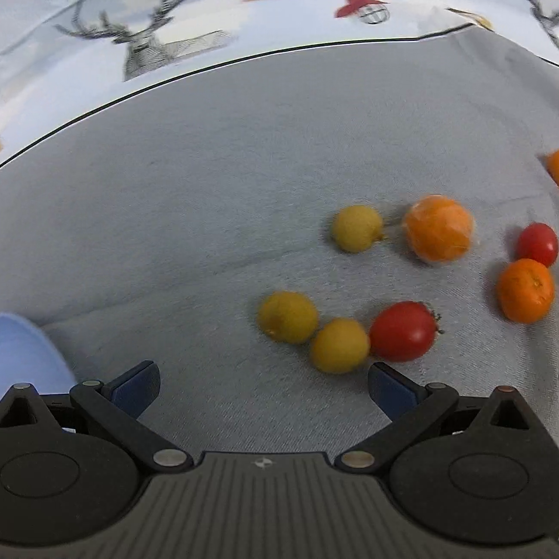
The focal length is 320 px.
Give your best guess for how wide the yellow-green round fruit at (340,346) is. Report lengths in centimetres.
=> 2.8 cm
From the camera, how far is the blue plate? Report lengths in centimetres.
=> 16.4 cm
